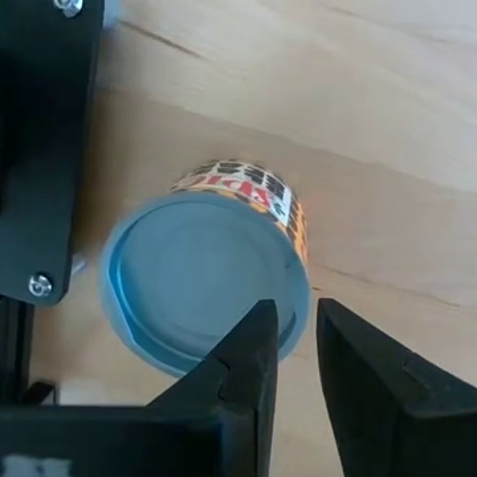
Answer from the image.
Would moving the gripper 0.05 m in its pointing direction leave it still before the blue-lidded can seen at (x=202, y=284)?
No.
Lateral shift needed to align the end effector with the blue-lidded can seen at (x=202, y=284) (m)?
0.025 m to the left.
